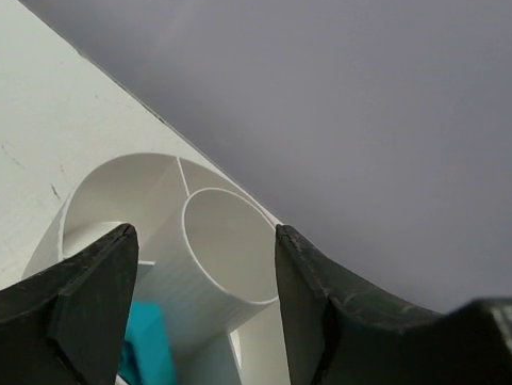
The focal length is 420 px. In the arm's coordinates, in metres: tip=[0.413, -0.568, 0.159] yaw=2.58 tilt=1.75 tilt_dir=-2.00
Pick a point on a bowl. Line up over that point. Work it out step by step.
Bowl: pixel (106, 189)
Where the gripper would land: (136, 304)
Gap right in the picture ≈ -0.025 m
Gap up in the picture ≈ 0.073 m
Picture right, in the arm's axes = (cos(yaw), sin(yaw)) = (cos(2.58), sin(2.58)) = (-0.846, 0.533)
Picture up, in the arm's axes = (-sin(yaw), cos(yaw)) = (-0.533, -0.846)
Move = gap right × picture right + gap up × picture up = -0.025 × (-0.846, 0.533) + 0.073 × (-0.533, -0.846) = (-0.018, -0.075) m
Goal = tip + move = (0.413, -0.568) + (-0.018, -0.075) = (0.395, -0.643) m
Length of the move = √((-0.018)² + (-0.075)²) = 0.077 m
Lined up already (within 0.02 m)? 0.077 ≥ 0.02, so no
